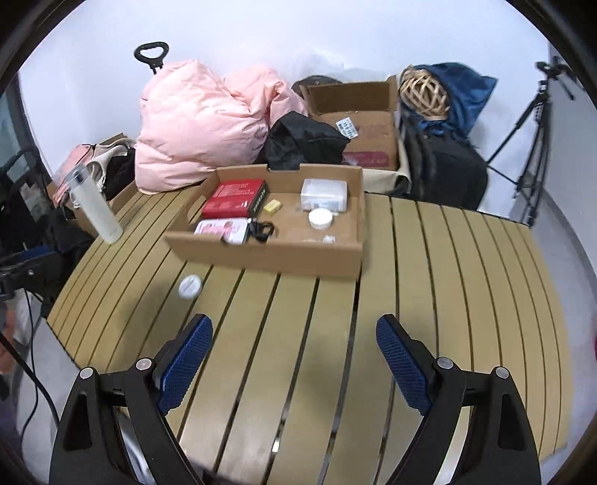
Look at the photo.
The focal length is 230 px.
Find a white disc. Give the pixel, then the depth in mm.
(190, 286), 325 mm
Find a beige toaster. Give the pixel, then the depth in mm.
Can't see any beige toaster.
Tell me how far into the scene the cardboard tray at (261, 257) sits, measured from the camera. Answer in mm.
Roughly 309 mm.
